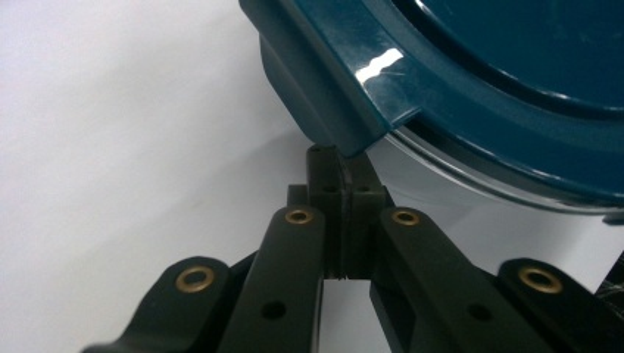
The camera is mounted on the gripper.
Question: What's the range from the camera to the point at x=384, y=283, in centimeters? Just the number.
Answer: 8

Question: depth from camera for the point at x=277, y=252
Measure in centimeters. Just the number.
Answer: 7

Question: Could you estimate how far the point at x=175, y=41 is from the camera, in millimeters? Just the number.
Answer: 148

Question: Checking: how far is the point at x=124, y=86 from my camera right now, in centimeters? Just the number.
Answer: 14

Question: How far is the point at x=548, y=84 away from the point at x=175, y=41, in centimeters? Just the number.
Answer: 15

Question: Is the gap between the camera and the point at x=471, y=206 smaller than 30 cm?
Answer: yes

